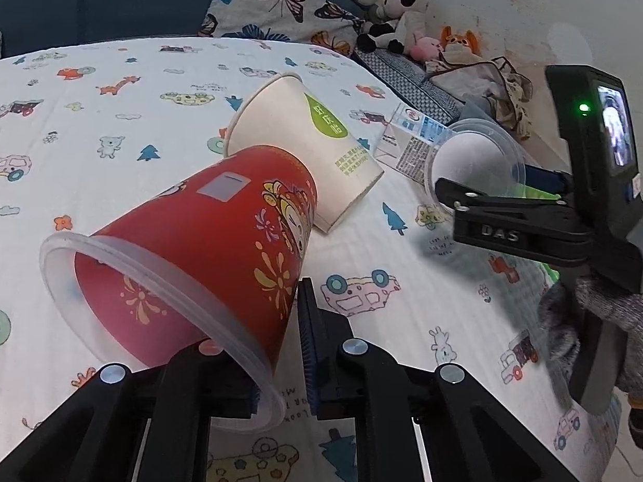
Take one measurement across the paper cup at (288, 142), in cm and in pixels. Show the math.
True size ≈ 8.5 cm
Endpoints: (245, 100), (352, 205)
Size in the image = √((352 − 245)² + (205 − 100)²) = 150 px
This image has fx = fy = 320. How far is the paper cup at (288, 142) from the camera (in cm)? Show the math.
Distance = focal length × true size ÷ size in the image = 320 × 8.5 ÷ 150 = 18.1 cm
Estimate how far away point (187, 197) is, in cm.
9.2
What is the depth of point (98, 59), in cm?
30.6
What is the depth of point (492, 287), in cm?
20.3
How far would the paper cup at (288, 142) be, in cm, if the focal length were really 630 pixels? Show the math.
Distance = focal length × true size ÷ size in the image = 630 × 8.5 ÷ 150 = 35.7 cm
